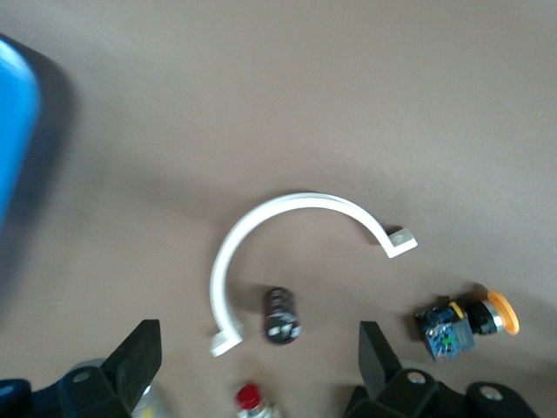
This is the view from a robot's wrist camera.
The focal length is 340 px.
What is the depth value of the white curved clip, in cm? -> Approximately 26.6 cm
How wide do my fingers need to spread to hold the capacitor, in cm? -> Approximately 2.7 cm
